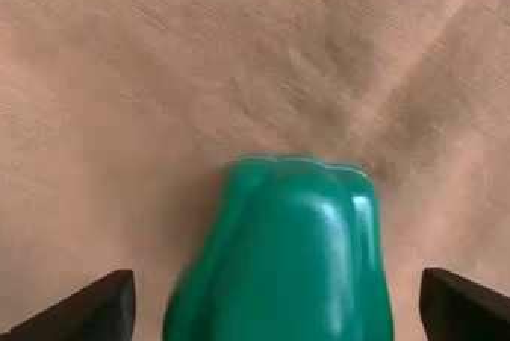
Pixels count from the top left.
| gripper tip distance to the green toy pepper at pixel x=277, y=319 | 2.5 cm |
